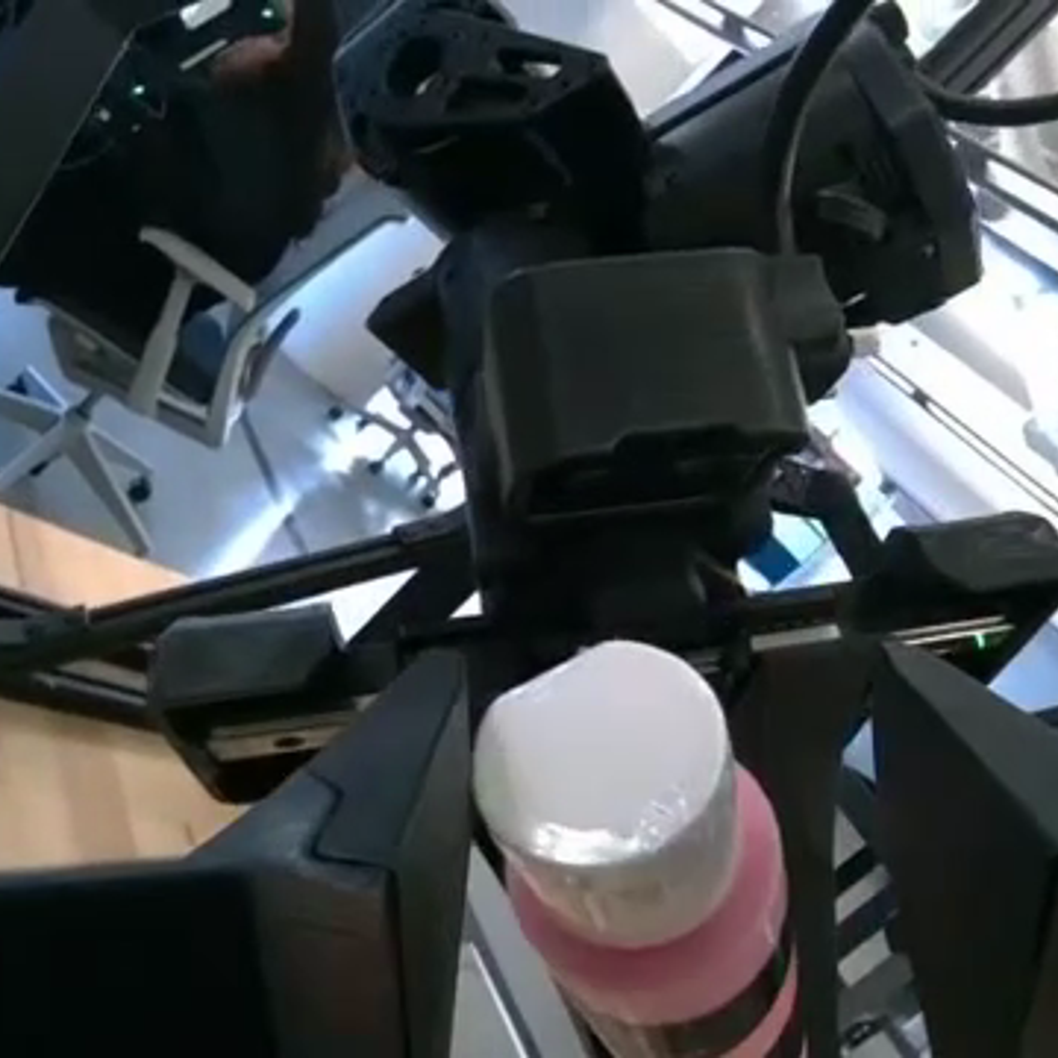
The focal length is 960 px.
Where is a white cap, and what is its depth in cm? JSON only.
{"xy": [603, 739], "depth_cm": 9.4}
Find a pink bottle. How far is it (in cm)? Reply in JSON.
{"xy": [621, 806], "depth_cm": 8.9}
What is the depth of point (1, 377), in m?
2.304
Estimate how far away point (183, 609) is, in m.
0.562
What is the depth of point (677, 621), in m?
0.191
